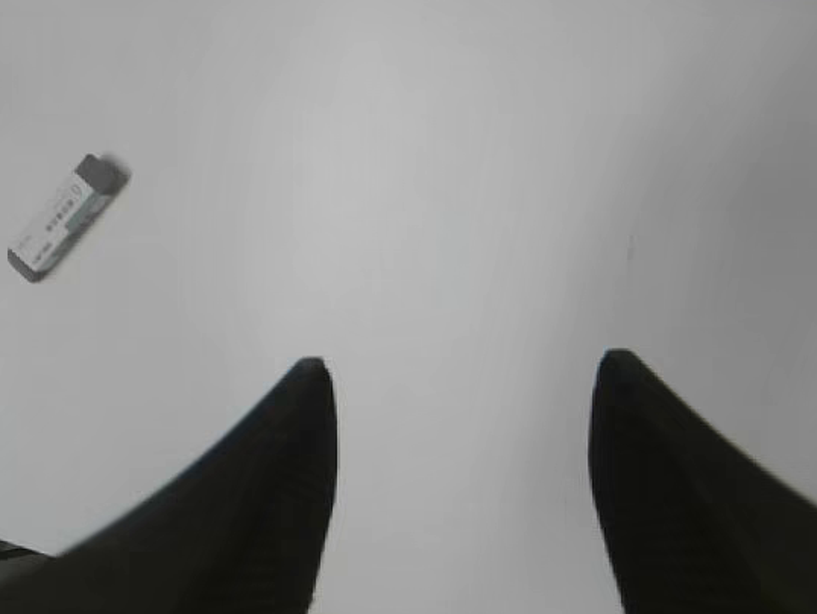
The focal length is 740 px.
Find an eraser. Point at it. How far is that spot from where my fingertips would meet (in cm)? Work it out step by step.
Where the fingertips would meet: pixel (464, 413), depth ≈ 12.1 cm
Eraser: pixel (96, 181), depth ≈ 30.4 cm
Ahead = object depth - fingertip depth = 30.4 - 12.1 = 18.3 cm
Right of the fingertips ≈ -15.1 cm
Down from the fingertips ≈ -5.6 cm
Straight-line distance = √(ahead² + right² + down²) = √(18.3² + (-15.1)² + (-5.6)²) = 24.4 cm
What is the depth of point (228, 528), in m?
0.074
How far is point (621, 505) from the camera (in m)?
0.103
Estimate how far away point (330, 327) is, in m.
0.315
